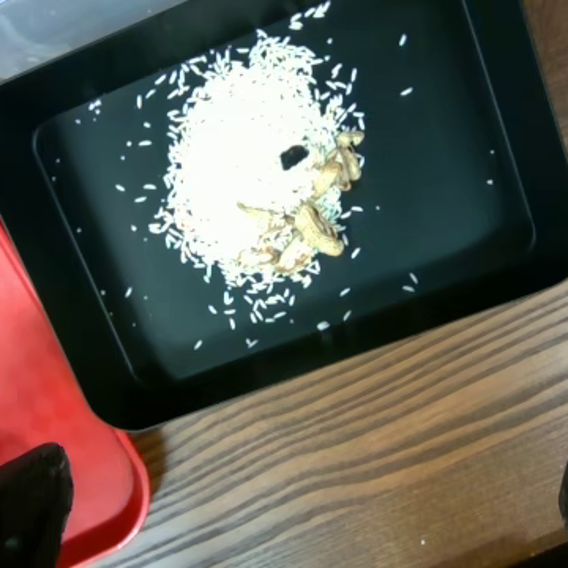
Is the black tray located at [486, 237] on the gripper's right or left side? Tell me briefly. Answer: That's right.
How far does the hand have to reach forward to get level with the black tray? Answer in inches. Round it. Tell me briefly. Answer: That'd be 8in.
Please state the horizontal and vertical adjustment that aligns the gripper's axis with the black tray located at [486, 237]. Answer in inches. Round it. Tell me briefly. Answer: Go 4in to the right and 1in down.
